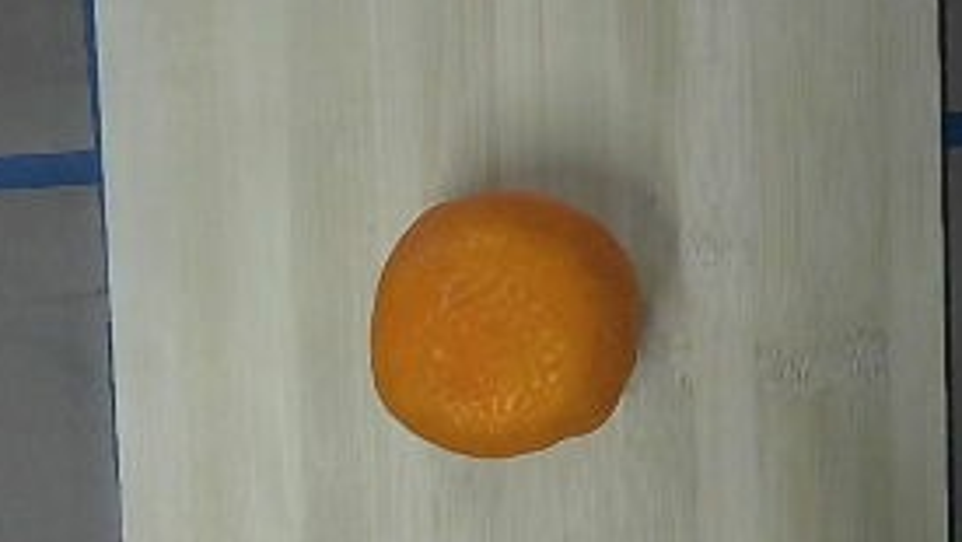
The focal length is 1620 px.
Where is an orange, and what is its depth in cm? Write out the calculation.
Location: (505, 323)
Endpoints: (372, 325), (638, 325)
Size in pixels = 638 − 372 = 266 px
True size ≈ 6.9 cm
Depth = focal length × true size / size in pixels = 1620 × 6.9 / 266 = 42.0 cm
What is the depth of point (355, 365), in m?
0.470
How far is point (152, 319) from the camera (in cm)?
46.9
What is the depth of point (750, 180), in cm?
46.5
